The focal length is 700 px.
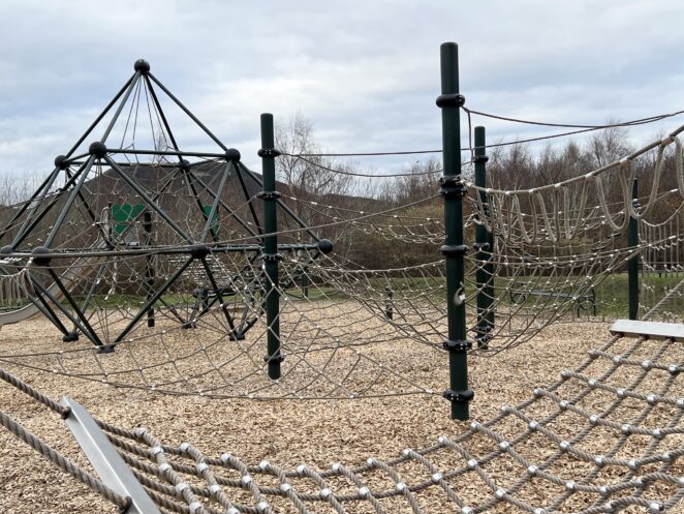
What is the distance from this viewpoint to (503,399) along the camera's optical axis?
4.27m

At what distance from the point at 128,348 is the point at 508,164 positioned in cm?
937

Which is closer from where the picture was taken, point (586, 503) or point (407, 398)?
point (586, 503)

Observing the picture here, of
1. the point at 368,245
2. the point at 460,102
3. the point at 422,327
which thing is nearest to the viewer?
the point at 460,102

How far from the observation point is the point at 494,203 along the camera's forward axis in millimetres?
3743

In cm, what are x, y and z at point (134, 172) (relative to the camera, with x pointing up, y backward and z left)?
(78, -655, 192)

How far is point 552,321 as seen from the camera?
3695 millimetres

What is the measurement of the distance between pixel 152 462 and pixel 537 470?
1.14m

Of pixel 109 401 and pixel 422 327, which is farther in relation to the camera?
pixel 422 327

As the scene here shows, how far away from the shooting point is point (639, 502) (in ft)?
5.44

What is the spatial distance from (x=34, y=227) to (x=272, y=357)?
9.06 feet

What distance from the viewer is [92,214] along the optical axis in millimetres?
6600

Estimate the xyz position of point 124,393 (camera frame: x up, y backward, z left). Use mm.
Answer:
(-956, -4921, 1519)

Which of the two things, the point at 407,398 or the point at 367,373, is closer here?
the point at 407,398

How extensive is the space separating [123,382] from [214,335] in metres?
2.48

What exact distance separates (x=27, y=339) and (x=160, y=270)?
1.61 metres

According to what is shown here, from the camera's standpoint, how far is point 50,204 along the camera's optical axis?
594 cm

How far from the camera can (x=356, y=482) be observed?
80.7 inches

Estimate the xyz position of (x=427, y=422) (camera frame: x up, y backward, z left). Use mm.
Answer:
(-904, -3789, -467)

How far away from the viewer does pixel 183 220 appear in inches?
318

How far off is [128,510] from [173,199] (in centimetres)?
792

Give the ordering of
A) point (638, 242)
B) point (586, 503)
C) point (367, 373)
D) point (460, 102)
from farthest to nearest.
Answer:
point (638, 242) → point (367, 373) → point (460, 102) → point (586, 503)

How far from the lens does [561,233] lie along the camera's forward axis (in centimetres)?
356
